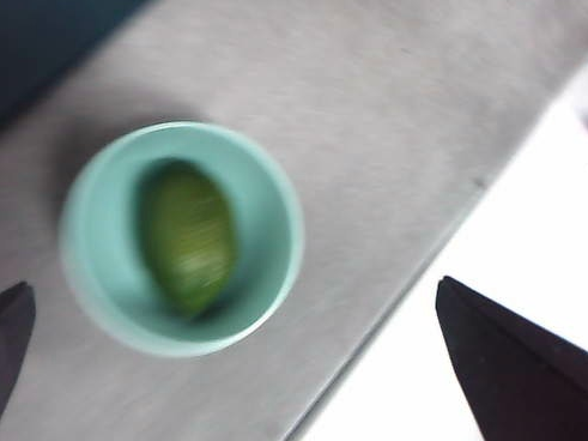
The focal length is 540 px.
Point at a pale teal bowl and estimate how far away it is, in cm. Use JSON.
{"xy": [110, 273], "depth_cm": 30.4}
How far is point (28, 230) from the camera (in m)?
0.320
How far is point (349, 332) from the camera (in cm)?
34.6
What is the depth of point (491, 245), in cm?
37.8
